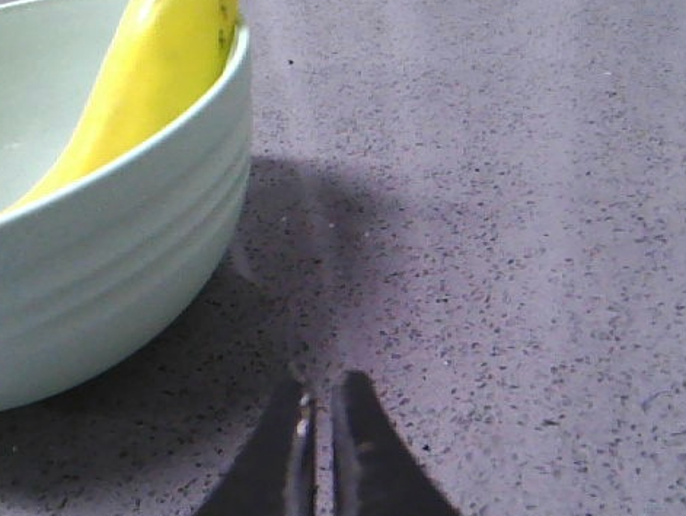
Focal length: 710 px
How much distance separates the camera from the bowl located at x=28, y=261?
~16.1 centimetres.
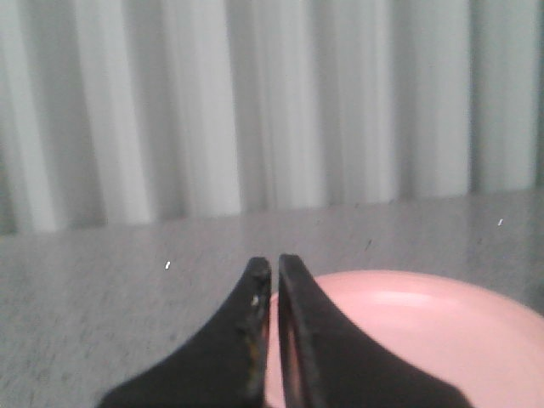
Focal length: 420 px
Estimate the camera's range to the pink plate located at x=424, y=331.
~32.8 centimetres.
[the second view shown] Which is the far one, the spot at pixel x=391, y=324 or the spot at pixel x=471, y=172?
The spot at pixel x=471, y=172.
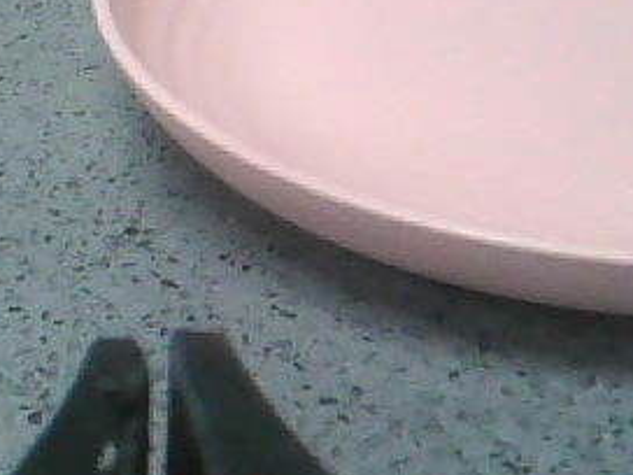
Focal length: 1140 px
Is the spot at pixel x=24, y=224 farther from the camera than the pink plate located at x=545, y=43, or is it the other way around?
The pink plate located at x=545, y=43.
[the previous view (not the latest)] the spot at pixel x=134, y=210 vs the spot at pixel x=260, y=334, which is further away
The spot at pixel x=134, y=210.
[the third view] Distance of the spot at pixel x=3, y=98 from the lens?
~25.3 centimetres.
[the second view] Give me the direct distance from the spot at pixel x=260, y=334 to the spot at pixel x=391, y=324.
~30.1 centimetres.
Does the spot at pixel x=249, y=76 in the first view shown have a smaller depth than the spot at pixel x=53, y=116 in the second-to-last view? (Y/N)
Y.
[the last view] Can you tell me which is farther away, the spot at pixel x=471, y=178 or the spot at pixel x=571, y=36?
The spot at pixel x=571, y=36.
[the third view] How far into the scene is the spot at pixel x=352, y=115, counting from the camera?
~24.3 centimetres.
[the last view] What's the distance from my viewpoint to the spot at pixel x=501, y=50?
~26.5 centimetres.
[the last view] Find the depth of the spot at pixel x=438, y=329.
~19.9 centimetres.
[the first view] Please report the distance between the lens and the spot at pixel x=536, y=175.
~31.0 centimetres.
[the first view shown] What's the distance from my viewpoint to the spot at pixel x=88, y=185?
~15.8 centimetres.
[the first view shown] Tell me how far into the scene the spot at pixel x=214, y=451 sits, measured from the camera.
~21.8 centimetres.
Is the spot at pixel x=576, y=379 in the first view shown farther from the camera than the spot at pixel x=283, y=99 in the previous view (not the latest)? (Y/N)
N.
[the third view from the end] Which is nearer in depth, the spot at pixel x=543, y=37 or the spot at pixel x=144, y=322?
The spot at pixel x=144, y=322.
